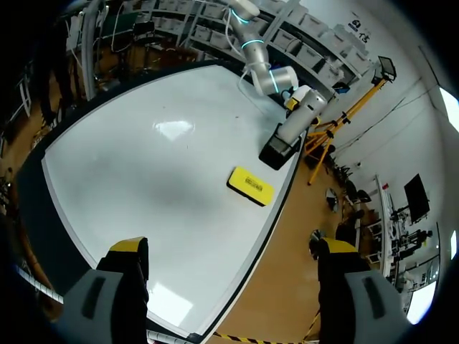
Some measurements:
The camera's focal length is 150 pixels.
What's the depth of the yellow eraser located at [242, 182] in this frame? 33.4 centimeters
